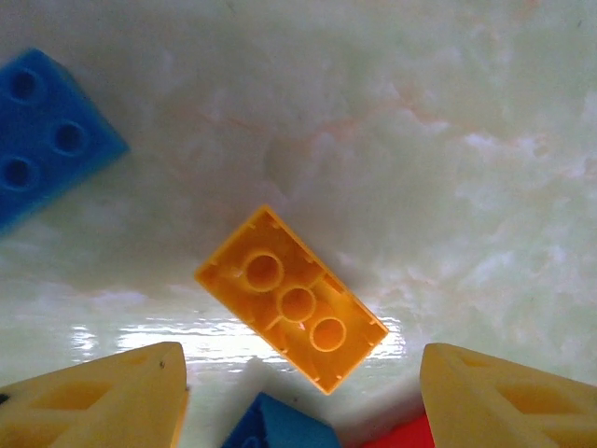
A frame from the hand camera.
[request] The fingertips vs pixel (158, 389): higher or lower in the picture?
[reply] In the picture, the fingertips appear higher than pixel (158, 389).
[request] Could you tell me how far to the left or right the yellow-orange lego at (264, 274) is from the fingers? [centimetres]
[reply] I'd say 1.3 centimeters to the left.
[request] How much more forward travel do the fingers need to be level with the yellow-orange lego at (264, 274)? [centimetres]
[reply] Looks like 2.8 centimeters.
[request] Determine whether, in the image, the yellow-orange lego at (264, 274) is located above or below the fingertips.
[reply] In the image, the yellow-orange lego at (264, 274) is above the fingertips.
